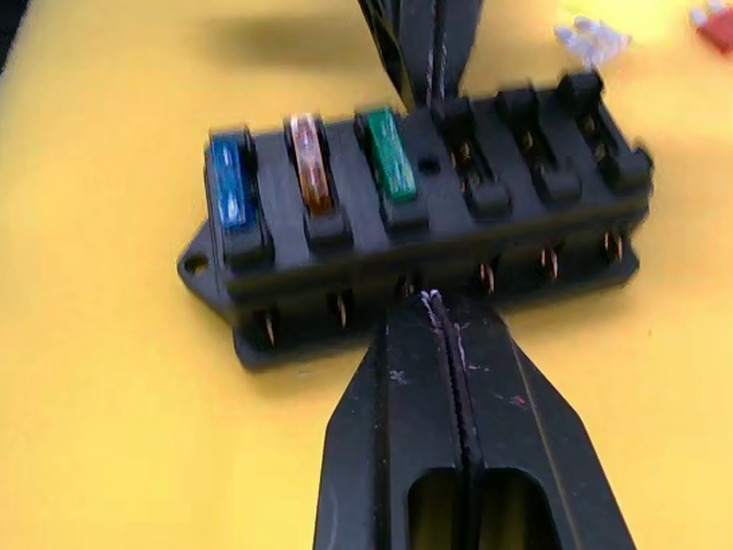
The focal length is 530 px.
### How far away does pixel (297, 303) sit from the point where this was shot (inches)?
4.3 in

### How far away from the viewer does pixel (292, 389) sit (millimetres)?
117 mm

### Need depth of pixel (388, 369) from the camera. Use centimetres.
6.9 cm

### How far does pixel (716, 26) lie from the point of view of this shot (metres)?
0.164 m

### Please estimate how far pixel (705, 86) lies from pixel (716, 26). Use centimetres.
2.5 cm

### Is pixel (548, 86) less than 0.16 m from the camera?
yes

